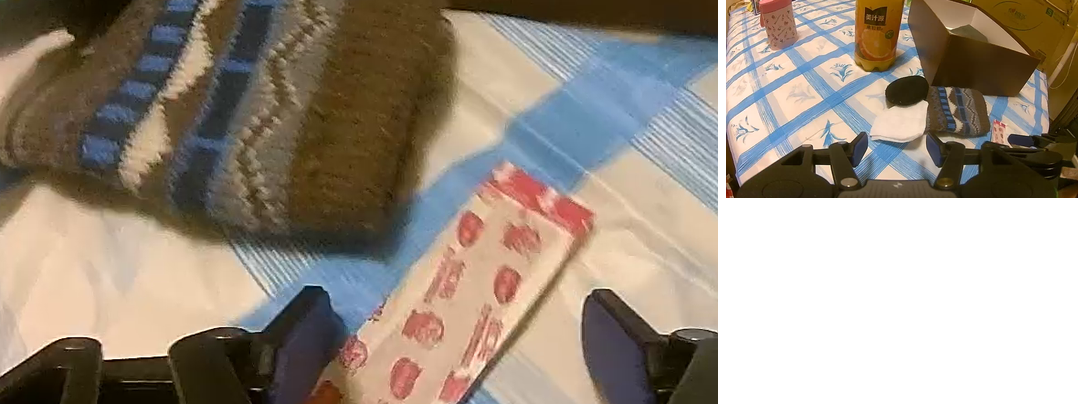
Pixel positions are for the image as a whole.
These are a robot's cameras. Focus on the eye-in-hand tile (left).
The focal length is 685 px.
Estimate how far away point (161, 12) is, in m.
0.206
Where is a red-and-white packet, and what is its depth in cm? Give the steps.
Pixel: (459, 320)
Endpoints: (400, 286), (495, 360)
Size in pixels = sqrt((495 - 400)**2 + (360 - 286)**2) = 120 px
Real size ~ 2.9 cm
Depth = focal length * real size / size in pixels = 685 * 2.9 / 120 = 16.6 cm
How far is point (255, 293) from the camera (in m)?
0.169
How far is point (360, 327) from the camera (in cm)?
16.0
